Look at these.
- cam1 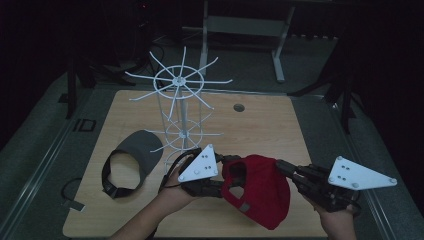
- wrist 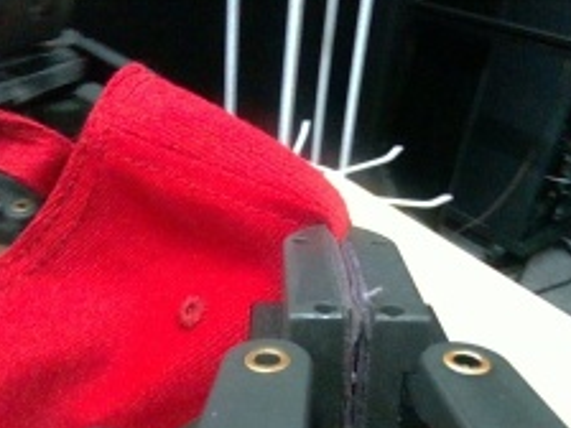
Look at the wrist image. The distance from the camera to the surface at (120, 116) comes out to 116 millimeters.
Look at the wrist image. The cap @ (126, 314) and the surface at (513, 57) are 1686 millimeters apart.
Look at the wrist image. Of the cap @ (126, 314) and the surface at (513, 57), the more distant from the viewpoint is the surface at (513, 57).
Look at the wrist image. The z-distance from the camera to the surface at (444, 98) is 1727 millimeters.
